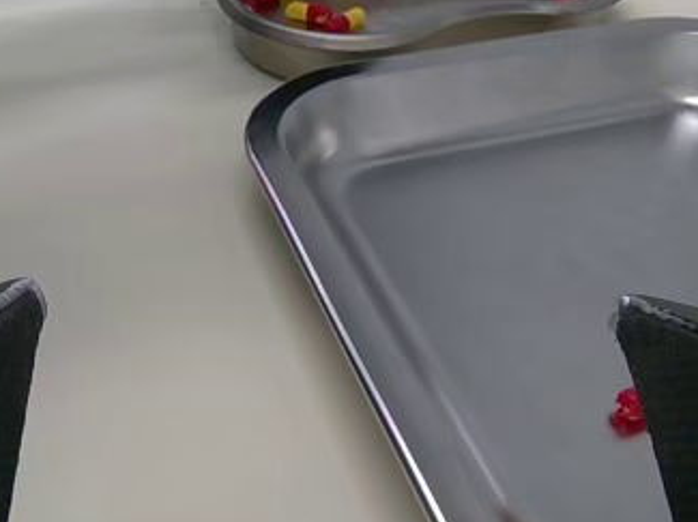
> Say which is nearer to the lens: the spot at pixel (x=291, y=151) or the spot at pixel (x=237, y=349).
spot at pixel (x=237, y=349)
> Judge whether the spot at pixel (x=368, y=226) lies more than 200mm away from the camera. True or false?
true
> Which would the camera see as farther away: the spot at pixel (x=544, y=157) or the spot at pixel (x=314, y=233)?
spot at pixel (x=544, y=157)
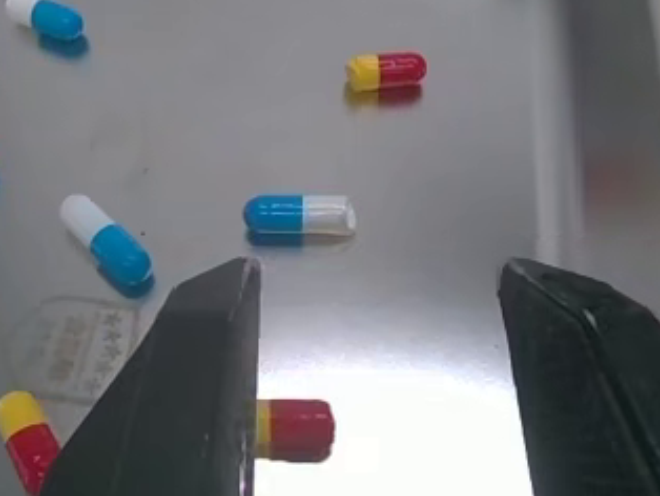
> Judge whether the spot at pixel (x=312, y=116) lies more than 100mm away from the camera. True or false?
true
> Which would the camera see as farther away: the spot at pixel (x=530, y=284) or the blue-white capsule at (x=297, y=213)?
blue-white capsule at (x=297, y=213)
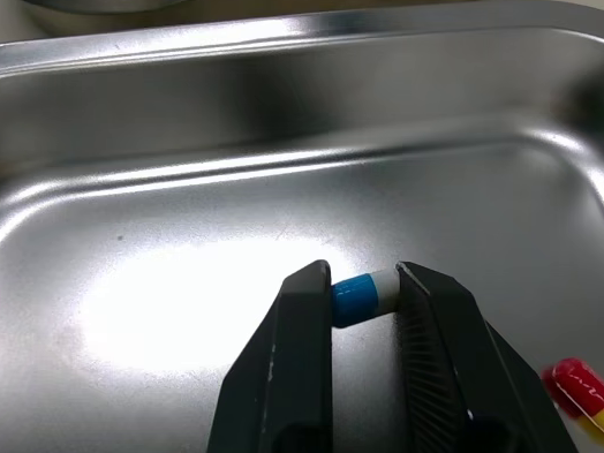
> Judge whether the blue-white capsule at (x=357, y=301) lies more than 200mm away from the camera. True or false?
false
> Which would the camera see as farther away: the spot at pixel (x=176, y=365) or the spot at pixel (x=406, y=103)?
spot at pixel (x=406, y=103)
